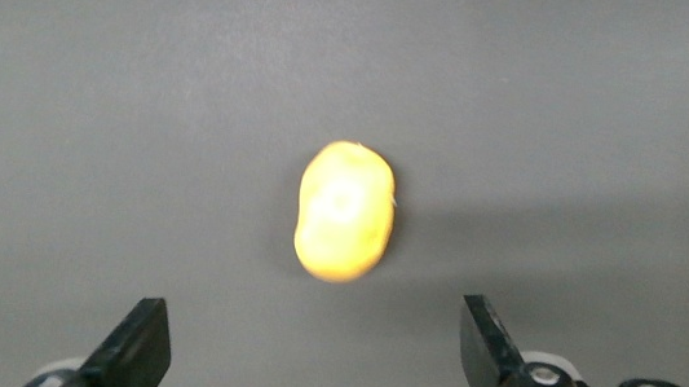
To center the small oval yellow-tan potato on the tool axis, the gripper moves 10 millimetres right and 17 millimetres up.
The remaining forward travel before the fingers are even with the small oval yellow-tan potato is 169 millimetres.
